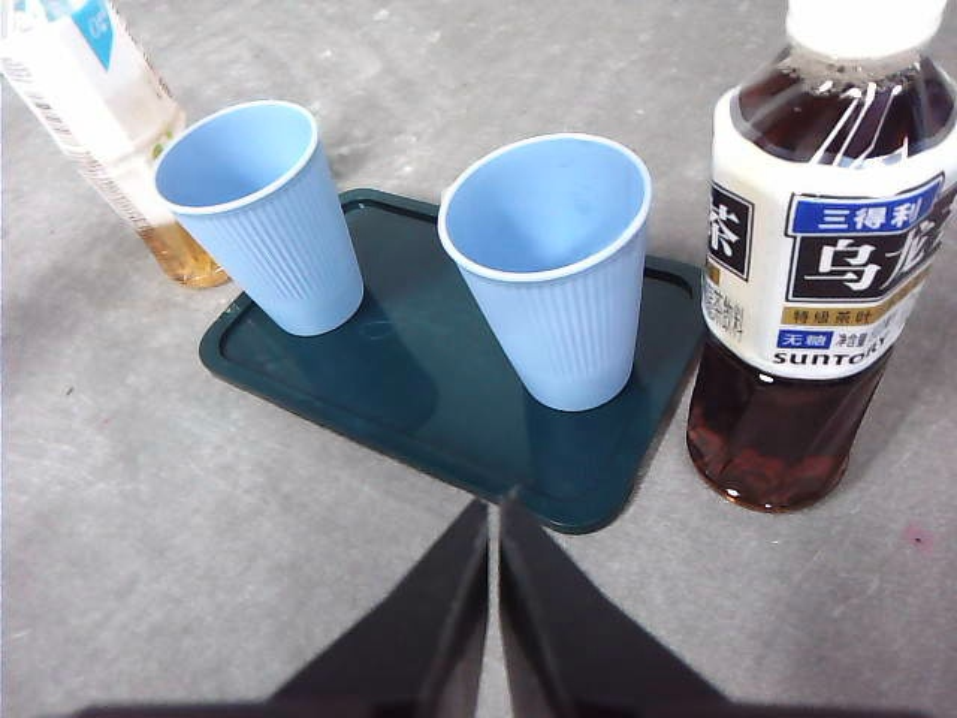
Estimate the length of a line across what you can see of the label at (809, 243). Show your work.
True size ≈ 5.8 cm
Endpoints: (708, 225), (929, 265)
Size in the image = √((929 − 708)² + (265 − 225)²) = 225 px
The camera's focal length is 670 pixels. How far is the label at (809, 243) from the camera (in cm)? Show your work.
Depth = focal length × true size / size in the image = 670 × 5.8 / 225 = 17.3 cm
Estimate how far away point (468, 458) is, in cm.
32.3
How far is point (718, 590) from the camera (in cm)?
27.0
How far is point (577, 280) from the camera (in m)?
0.242
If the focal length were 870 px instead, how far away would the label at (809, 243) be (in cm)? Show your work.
Depth = focal length × true size / size in the image = 870 × 5.8 / 225 = 22.4 cm
